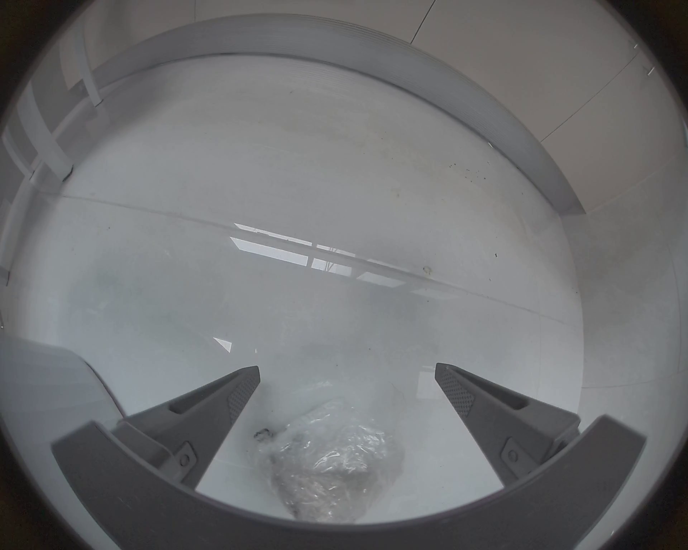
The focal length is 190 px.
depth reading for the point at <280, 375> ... 4.5 in
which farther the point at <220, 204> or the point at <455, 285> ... The point at <455, 285>
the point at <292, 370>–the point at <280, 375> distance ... 0.4 in
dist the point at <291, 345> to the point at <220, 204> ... 5.0 in
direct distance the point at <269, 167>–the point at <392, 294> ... 6.3 in
